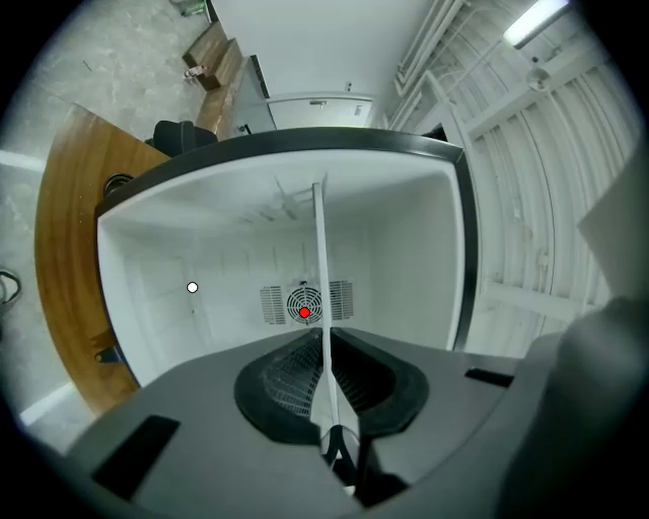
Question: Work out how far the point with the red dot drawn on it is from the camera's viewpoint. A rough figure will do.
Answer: 30cm

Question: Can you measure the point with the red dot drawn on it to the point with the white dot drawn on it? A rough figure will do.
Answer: 25cm

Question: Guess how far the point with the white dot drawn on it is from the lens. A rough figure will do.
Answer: 27cm

